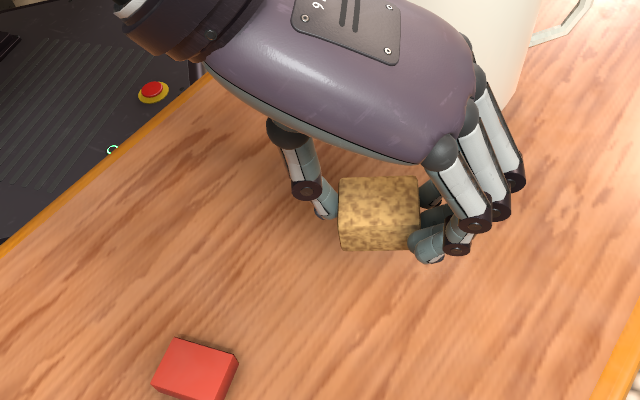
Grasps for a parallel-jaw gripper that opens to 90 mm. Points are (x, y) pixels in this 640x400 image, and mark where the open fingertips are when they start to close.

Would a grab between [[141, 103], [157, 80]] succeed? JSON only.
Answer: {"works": true}

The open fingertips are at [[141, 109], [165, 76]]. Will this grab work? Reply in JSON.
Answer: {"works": true}

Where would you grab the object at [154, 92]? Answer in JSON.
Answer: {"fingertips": [[135, 99], [171, 84]]}

